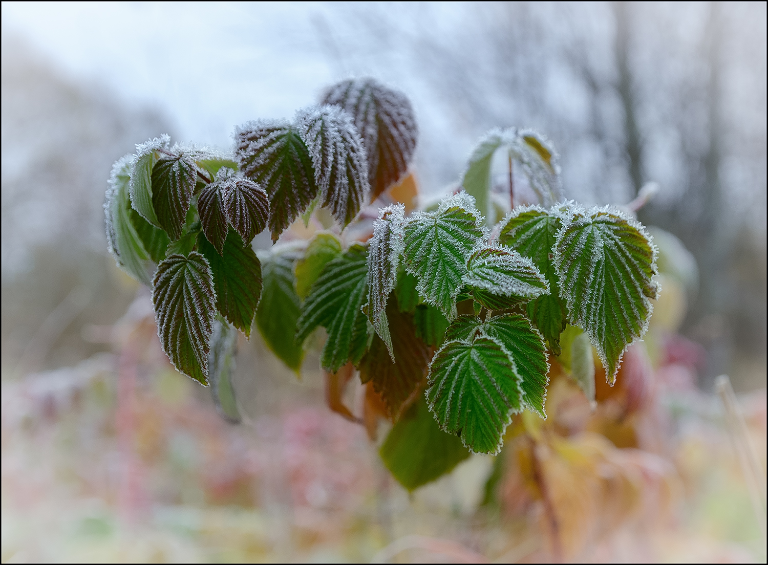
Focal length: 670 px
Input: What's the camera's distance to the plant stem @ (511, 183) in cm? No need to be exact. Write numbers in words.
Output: thirty centimetres
